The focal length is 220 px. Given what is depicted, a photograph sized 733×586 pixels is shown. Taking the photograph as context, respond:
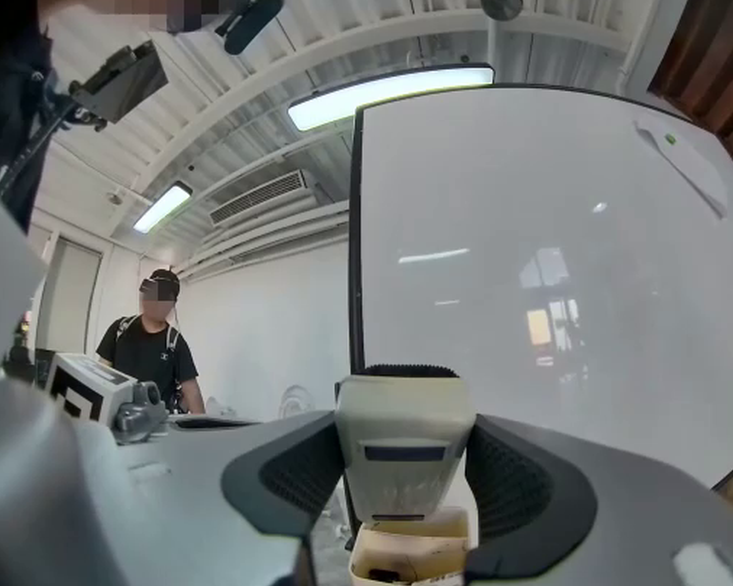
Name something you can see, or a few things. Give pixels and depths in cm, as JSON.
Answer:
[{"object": "eraser", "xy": [404, 433], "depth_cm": 7.0}]

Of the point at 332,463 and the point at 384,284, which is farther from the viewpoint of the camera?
the point at 384,284

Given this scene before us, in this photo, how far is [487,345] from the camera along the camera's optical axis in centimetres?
22.4

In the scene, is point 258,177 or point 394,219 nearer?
point 394,219

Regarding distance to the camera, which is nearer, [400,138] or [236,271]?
[400,138]

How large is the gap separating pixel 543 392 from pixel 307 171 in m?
2.358

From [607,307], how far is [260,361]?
9.958ft

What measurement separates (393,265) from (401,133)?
0.273 meters

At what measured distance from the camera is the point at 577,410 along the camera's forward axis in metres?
0.162

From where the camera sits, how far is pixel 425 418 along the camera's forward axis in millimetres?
68

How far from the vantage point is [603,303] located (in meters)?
0.179

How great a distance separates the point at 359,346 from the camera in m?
0.279

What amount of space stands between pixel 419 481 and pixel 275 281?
3070mm

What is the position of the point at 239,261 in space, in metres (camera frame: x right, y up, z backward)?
(-1.967, 0.501, -3.251)

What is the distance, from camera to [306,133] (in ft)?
5.489

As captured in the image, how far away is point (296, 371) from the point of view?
236.9 centimetres

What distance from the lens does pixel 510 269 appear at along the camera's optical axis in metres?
0.236

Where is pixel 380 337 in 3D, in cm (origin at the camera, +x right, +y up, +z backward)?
(1.7, -5.6, -27.1)
